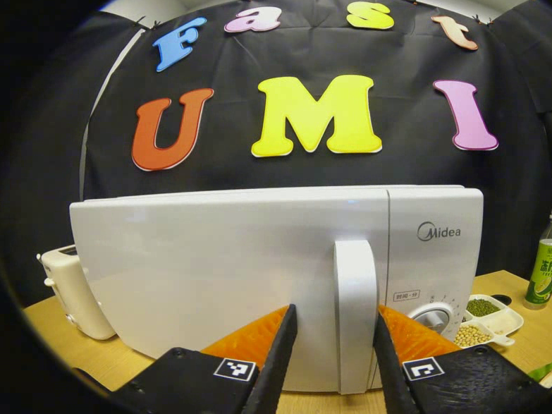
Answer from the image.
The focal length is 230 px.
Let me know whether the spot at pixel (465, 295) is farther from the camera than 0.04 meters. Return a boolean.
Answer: true
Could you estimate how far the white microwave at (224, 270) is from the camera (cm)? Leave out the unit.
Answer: 13.2
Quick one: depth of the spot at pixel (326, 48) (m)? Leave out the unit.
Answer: 0.542
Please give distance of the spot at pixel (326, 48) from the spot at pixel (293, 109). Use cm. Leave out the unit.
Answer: 28.8
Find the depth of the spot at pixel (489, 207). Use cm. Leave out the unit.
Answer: 40.5
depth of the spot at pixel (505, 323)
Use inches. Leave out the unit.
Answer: 5.9
